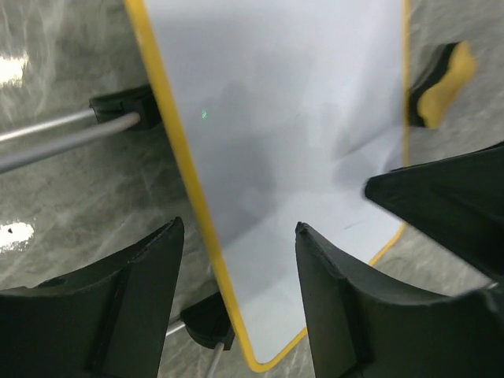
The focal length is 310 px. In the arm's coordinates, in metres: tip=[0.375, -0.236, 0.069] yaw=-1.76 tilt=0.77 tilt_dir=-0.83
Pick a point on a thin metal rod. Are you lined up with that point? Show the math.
Thin metal rod: at (87, 113)
Spot straight below the gripper: (224, 216)
Error right in the image ≈ -0.057 m
Error up in the image ≈ 0.052 m
Image right, in the arm's axes = (cos(yaw), sin(yaw)) = (cos(-1.76), sin(-1.76)) = (-0.188, -0.982)
Image up, in the arm's axes = (-sin(yaw), cos(yaw)) = (0.982, -0.188)
Move = error right × image right + error up × image up = -0.057 × (-0.188, -0.982) + 0.052 × (0.982, -0.188) = (0.062, 0.046) m
Target = tip + move = (0.375, -0.236) + (0.062, 0.046) = (0.437, -0.190) m
Distance to move = √(0.062² + 0.046²) = 0.077 m
Lined up (within 0.02 m)? 0.077 ≥ 0.02, so no
